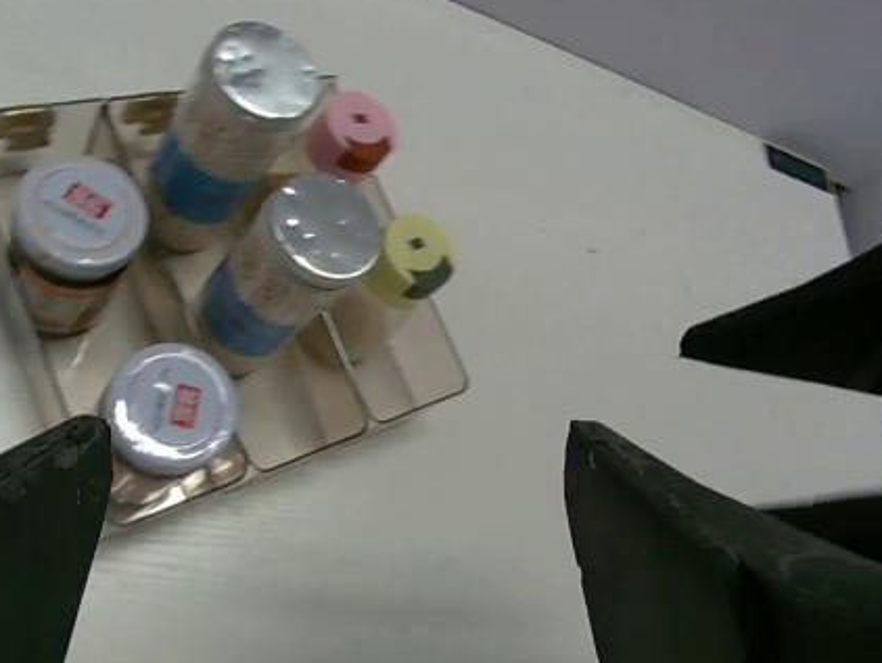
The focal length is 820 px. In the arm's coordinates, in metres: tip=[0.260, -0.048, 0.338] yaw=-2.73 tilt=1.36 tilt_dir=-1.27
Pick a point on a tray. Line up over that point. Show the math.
Tray: pixel (421, 390)
Going straight down, the gripper lands at: (41, 622)
Error right in the picture ≈ 0.214 m
Error up in the picture ≈ 0.162 m
Picture right, in the arm's axes = (cos(yaw), sin(yaw)) = (cos(-2.73), sin(-2.73)) = (-0.916, -0.400)
Picture up, in the arm's axes = (-sin(yaw), cos(yaw)) = (0.400, -0.916)
Move = error right × picture right + error up × picture up = 0.214 × (-0.916, -0.400) + 0.162 × (0.400, -0.916) = (-0.131, -0.234) m
Target = tip + move = (0.260, -0.048) + (-0.131, -0.234) = (0.129, -0.282) m
Length of the move = √((-0.131)² + (-0.234)²) = 0.268 m
Already lined up (within 0.02 m)? 0.268 ≥ 0.02, so no
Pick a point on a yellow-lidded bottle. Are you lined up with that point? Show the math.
Yellow-lidded bottle: pixel (412, 256)
Going straight down, the gripper lands at: (41, 622)
Error right in the picture ≈ 0.147 m
Error up in the picture ≈ 0.192 m
Picture right, in the arm's axes = (cos(yaw), sin(yaw)) = (cos(-2.73), sin(-2.73)) = (-0.916, -0.400)
Picture up, in the arm's axes = (-sin(yaw), cos(yaw)) = (0.400, -0.916)
Move = error right × picture right + error up × picture up = 0.147 × (-0.916, -0.400) + 0.192 × (0.400, -0.916) = (-0.058, -0.235) m
Target = tip + move = (0.260, -0.048) + (-0.058, -0.235) = (0.202, -0.283) m
Length of the move = √((-0.058)² + (-0.235)²) = 0.242 m
Lined up (within 0.02 m)? 0.242 ≥ 0.02, so no
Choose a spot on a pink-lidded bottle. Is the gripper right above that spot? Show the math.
Pink-lidded bottle: pixel (350, 132)
Going straight down, the gripper lands at: (41, 622)
Error right in the picture ≈ 0.105 m
Error up in the picture ≈ 0.261 m
Picture right, in the arm's axes = (cos(yaw), sin(yaw)) = (cos(-2.73), sin(-2.73)) = (-0.916, -0.400)
Picture up, in the arm's axes = (-sin(yaw), cos(yaw)) = (0.400, -0.916)
Move = error right × picture right + error up × picture up = 0.105 × (-0.916, -0.400) + 0.261 × (0.400, -0.916) = (0.008, -0.281) m
Target = tip + move = (0.260, -0.048) + (0.008, -0.281) = (0.268, -0.329) m
Length of the move = √(0.008² + (-0.281)²) = 0.281 m
Lined up (within 0.02 m)? 0.281 ≥ 0.02, so no
